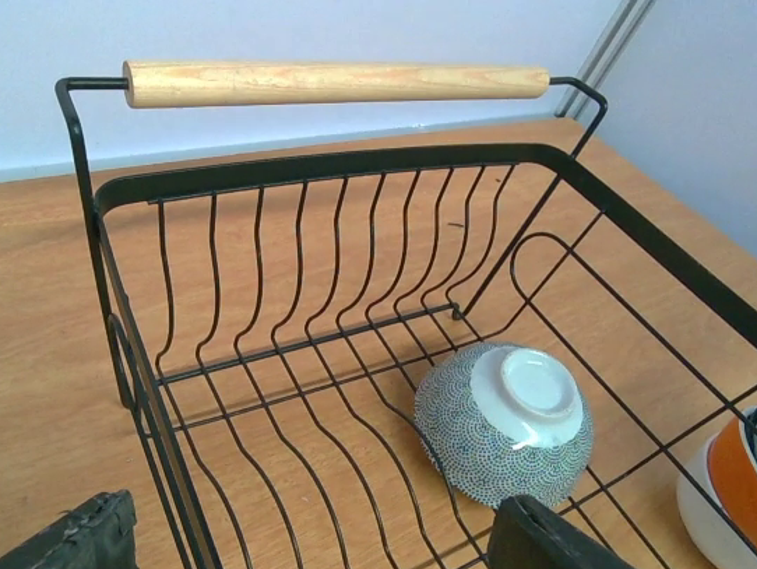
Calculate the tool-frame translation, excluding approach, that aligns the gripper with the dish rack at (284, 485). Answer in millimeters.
left: 19 mm / down: 157 mm
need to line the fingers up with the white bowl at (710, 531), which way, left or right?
right
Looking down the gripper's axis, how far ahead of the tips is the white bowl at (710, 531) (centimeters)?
18.5 cm
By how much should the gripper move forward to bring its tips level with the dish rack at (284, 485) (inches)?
7.3 in
